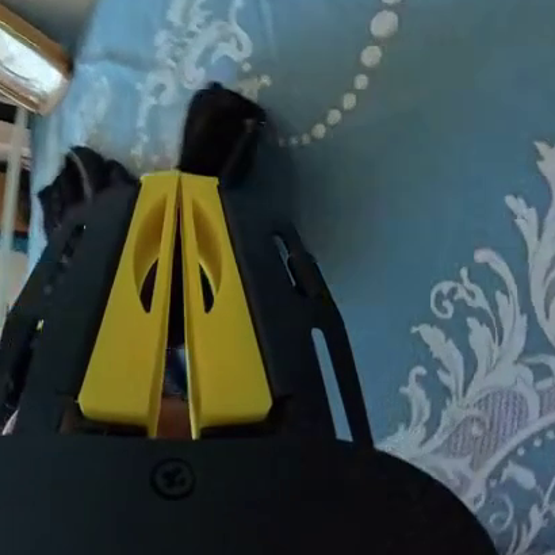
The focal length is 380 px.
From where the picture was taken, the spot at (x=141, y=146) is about 0.42 meters away.
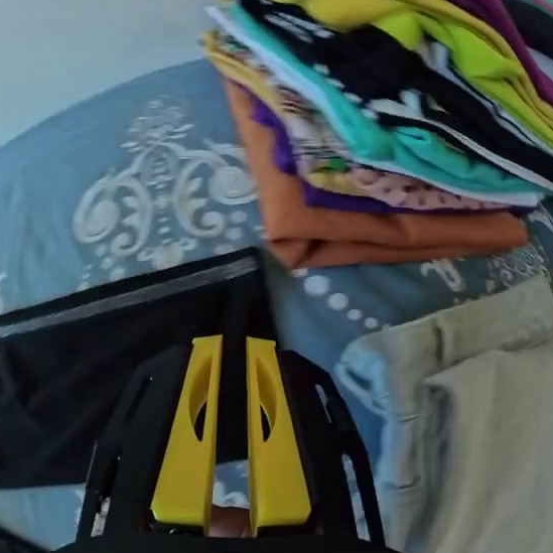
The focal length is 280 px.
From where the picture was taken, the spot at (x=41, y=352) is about 0.21 meters away.
